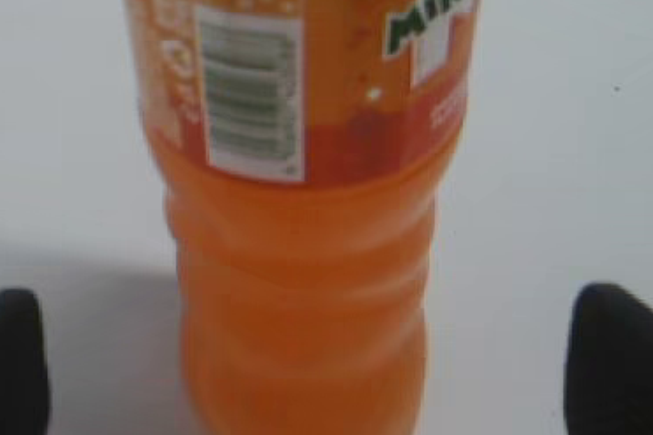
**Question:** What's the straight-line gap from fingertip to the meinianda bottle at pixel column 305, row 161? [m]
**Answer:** Close to 0.026 metres.

